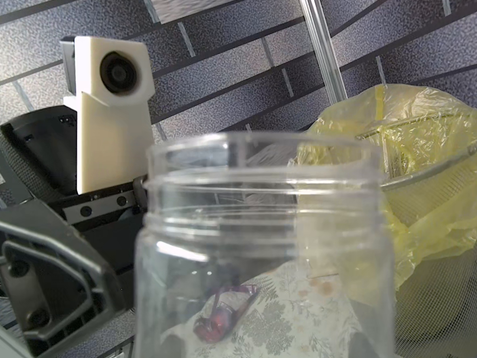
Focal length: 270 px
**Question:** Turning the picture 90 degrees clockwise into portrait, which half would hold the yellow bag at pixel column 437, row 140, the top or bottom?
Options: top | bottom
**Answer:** bottom

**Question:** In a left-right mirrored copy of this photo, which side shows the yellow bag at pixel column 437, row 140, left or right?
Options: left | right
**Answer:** left

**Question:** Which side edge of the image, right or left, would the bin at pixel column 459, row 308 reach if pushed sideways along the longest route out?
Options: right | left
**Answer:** left

